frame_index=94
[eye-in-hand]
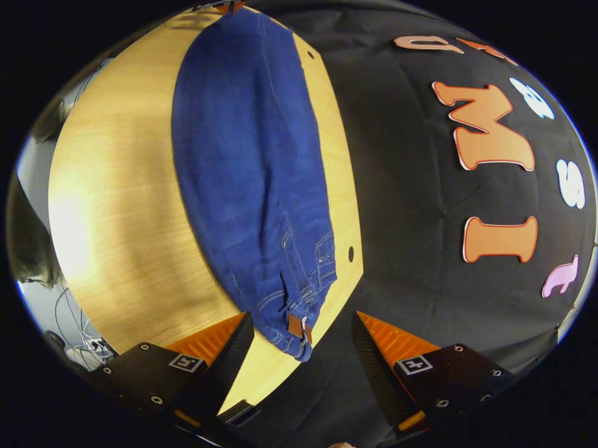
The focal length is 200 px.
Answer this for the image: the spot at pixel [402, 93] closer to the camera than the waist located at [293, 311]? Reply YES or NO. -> NO
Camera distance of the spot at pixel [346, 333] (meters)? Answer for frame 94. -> 0.656 meters
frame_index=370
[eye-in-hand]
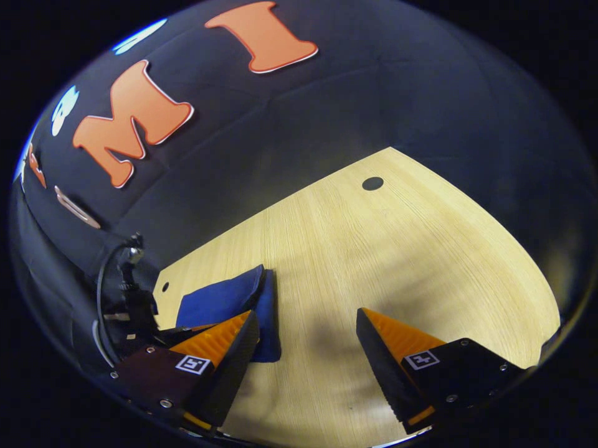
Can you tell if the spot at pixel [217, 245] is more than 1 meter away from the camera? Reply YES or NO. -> NO
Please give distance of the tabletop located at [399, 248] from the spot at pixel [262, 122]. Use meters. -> 0.427 meters
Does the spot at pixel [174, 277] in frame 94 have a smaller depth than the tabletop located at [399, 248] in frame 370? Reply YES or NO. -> YES
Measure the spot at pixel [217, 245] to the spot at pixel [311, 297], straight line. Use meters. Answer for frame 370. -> 0.453 meters
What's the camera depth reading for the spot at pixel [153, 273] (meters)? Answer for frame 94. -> 0.134 meters
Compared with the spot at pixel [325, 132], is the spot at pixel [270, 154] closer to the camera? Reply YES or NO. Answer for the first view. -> YES
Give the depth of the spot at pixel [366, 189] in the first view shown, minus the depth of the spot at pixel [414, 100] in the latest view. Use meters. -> 0.283 meters
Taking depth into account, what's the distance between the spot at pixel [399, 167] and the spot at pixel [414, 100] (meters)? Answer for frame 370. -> 0.249 meters
